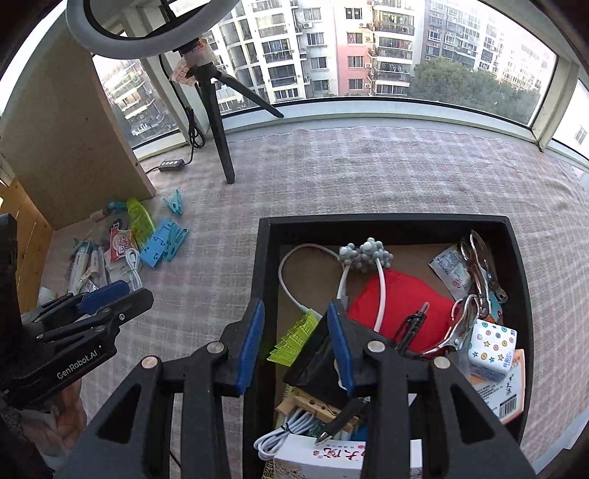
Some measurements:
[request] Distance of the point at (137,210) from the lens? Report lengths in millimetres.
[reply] Its depth is about 333 millimetres.
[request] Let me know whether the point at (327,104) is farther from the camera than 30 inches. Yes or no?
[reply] No.
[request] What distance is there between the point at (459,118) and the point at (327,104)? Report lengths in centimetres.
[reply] ~29.4 centimetres
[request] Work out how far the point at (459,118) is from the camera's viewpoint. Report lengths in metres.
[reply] I'd say 0.332 metres.
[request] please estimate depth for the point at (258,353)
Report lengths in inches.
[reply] 7.2 inches from the camera.
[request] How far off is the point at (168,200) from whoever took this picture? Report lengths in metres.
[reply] The point at (168,200) sits about 0.352 metres away.
